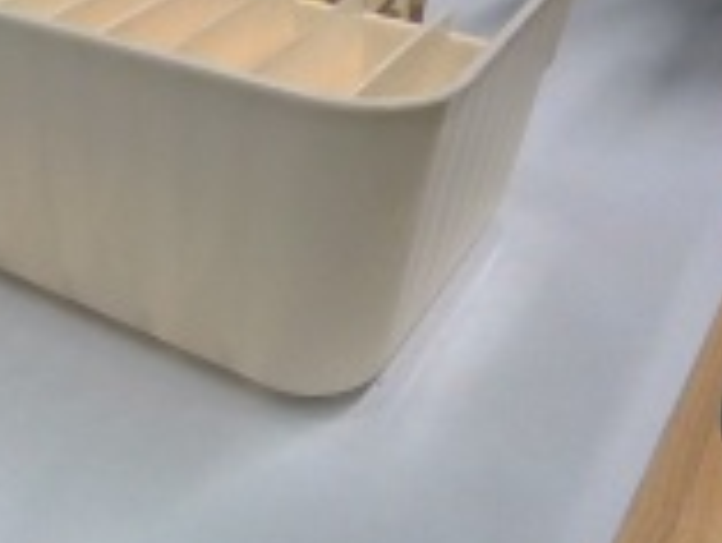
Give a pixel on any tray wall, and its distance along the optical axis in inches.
x=140, y=177, 9.3 in

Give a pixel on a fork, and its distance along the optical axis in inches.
I can't see the fork here.

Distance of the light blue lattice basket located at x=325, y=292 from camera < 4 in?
There isn't a light blue lattice basket in this view.

